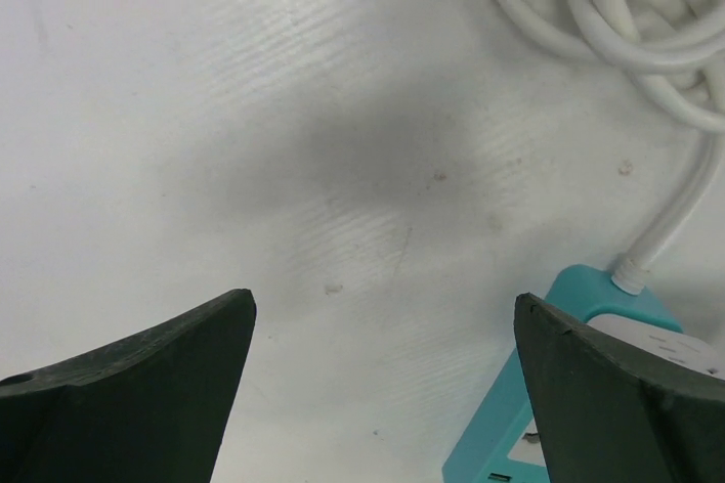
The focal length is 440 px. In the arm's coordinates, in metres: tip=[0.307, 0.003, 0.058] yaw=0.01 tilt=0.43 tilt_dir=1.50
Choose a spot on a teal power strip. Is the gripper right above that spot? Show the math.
Teal power strip: at (495, 463)
Where the gripper would land: (383, 237)
Error right in the image ≈ 0.055 m
Error up in the image ≈ -0.113 m
Image right, in the arm's axes = (cos(yaw), sin(yaw)) = (cos(0.01), sin(0.01)) = (1.000, 0.010)
Image up, in the arm's axes = (-sin(yaw), cos(yaw)) = (-0.010, 1.000)
Move = error right × image right + error up × image up = 0.055 × (1.000, 0.010) + (-0.113) × (-0.010, 1.000) = (0.056, -0.112) m
Goal = tip + move = (0.307, 0.003) + (0.056, -0.112) = (0.363, -0.109) m
Length of the move = √(0.056² + (-0.112)²) = 0.125 m
Lined up (within 0.02 m)? 0.125 ≥ 0.02, so no
